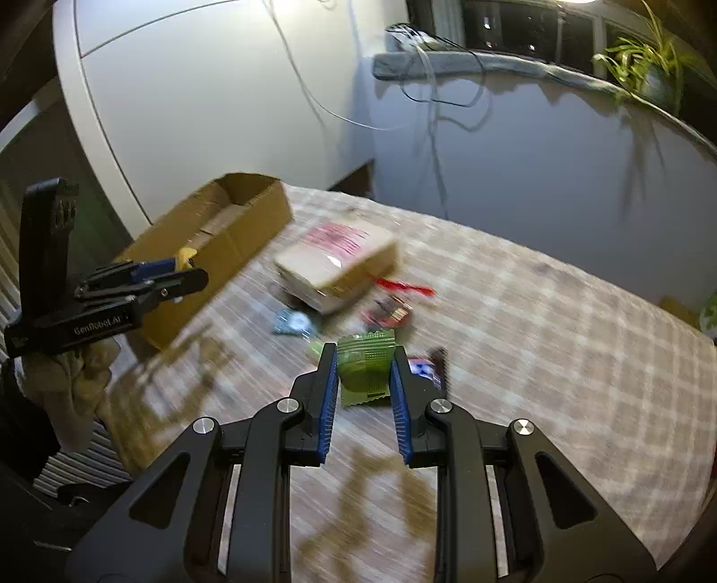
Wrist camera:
Query: What depth would a depth sensor at the camera report for pixel [376, 290]?
A: 15.0 cm
B: 25.9 cm
Result: B: 25.9 cm
Query: If you stretched a string from pixel [376, 290] straight to pixel [277, 192], how long would it be?
A: 72.1 cm
B: 36.0 cm
C: 18.0 cm
D: 9.0 cm
Result: C: 18.0 cm
Query: What depth would a depth sensor at the camera report for pixel [506, 242]?
A: 27.4 cm
B: 12.5 cm
Result: A: 27.4 cm
Query: Tell me the distance from the viewpoint to pixel [315, 447].
A: 1.7 cm
B: 3.3 cm
C: 6.3 cm
Result: C: 6.3 cm
Query: Could you estimate how far pixel [380, 502] is from the camera?
A: 13.5 cm
B: 27.1 cm
Result: A: 13.5 cm
Query: Give me the range from the camera to pixel [391, 75].
A: 27.0 cm
B: 54.0 cm
C: 108.0 cm
Result: B: 54.0 cm
